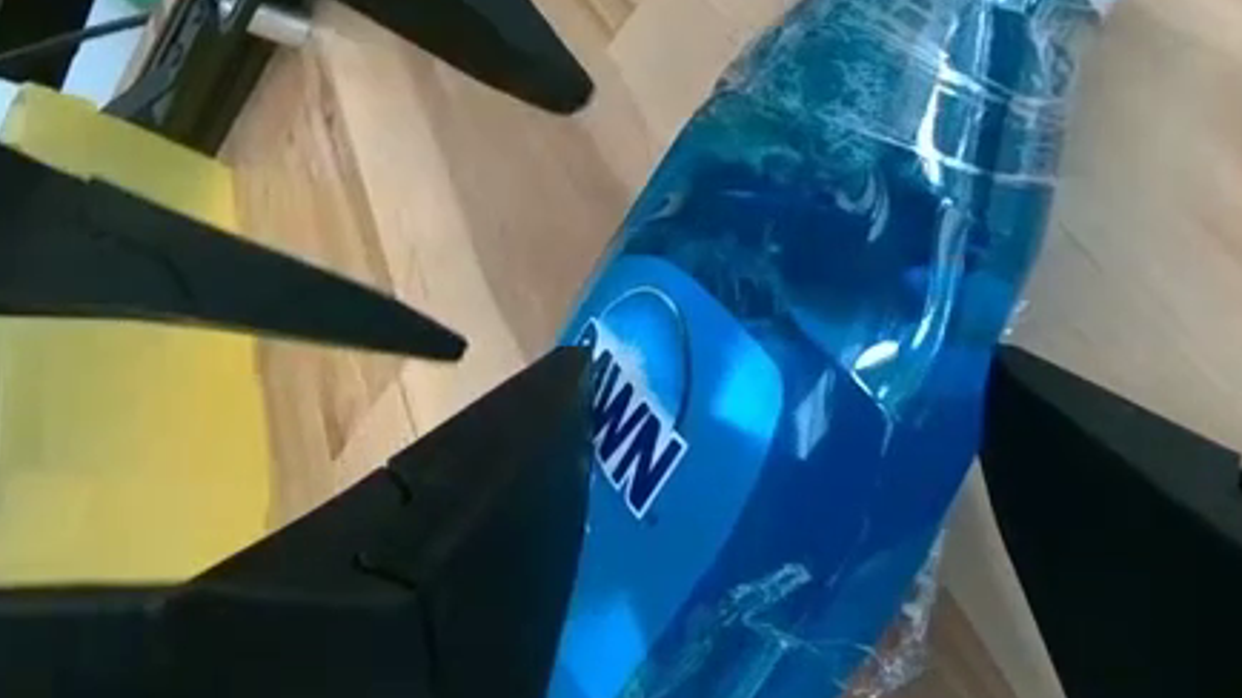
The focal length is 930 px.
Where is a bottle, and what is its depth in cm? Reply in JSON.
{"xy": [796, 304], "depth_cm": 8.8}
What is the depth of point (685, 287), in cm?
9.5
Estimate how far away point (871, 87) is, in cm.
9.2
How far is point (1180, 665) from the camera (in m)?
0.069
